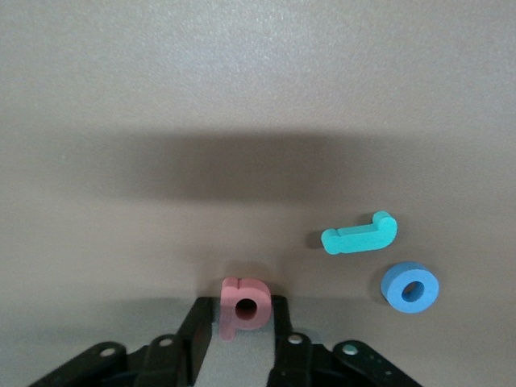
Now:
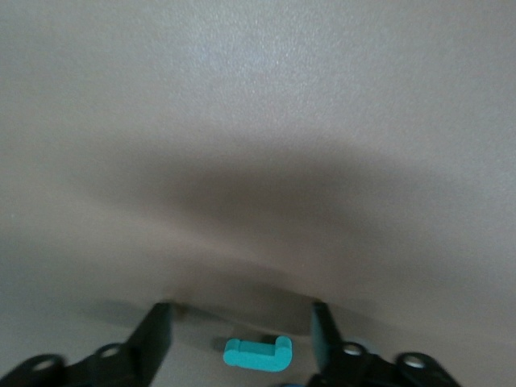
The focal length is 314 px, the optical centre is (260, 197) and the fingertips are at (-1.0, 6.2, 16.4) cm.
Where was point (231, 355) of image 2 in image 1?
[333, 242]
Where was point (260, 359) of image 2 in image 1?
[363, 238]
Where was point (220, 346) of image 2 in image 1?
[316, 242]
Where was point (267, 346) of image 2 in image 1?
[365, 226]
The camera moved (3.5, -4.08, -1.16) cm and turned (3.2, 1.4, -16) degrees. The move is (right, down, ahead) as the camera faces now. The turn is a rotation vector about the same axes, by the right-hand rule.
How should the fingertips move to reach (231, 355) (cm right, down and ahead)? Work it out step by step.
Match in image 1: (333, 242)
Lens distortion: small
With the camera's turn undone = (333, 242) rotated by (-3.2, -1.4, 16) degrees = (308, 277)
Parallax in y = 277 - 355 = -78 px
Pixels from centre = 277 - 197 = 80 px
Depth = (focal length * move down - pixels from centre * move ahead) / parallax = (314 * (-4.08) - 80 * (-1.16)) / (-78) = (-1281.12 - (-92.8)) / (-78) = -1188.32 / (-78) = 15.2 cm
Right of the camera = (x - centre x) * depth / focal length = (231 - 260) * 15.2 / 314 = -1.4 cm
Down from the camera = (y - centre y) * depth / focal length = (355 - 197) * 15.2 / 314 = 7.6 cm
Offset = (right, down, depth) - fingertips = (-1.4, 7.6, 15.2) - (-1.0, 6.2, 16.4) = (-0.4, 1.4, -1.2) cm
Would closing now pinch that exact spot? maybe
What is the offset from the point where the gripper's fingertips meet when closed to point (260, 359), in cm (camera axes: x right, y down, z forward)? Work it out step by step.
Match in image 1: (363, 238)
Lens distortion: small
With the camera's turn undone = (363, 238) rotated by (-3.2, -1.4, 16) degrees = (338, 281)
Parallax in x = 338 - 260 = 78 px
Pixels from centre = 338 - 260 = 78 px
Depth = (focal length * move right - pixels from centre * move ahead) / parallax = (314 * 3.5 - 78 * (-1.16)) / 78 = (1099 - (-90.48)) / 78 = 1189.48 / 78 = 15.2 cm
Right of the camera = (x - centre x) * depth / focal length = (260 - 260) * 15.2 / 314 = 0.0 cm
Down from the camera = (y - centre y) * depth / focal length = (359 - 197) * 15.2 / 314 = 7.8 cm
Offset = (right, down, depth) - fingertips = (0.0, 7.8, 15.2) - (-1.0, 6.2, 16.4) = (1.0, 1.6, -1.2) cm
Would closing now pinch that exact spot? maybe
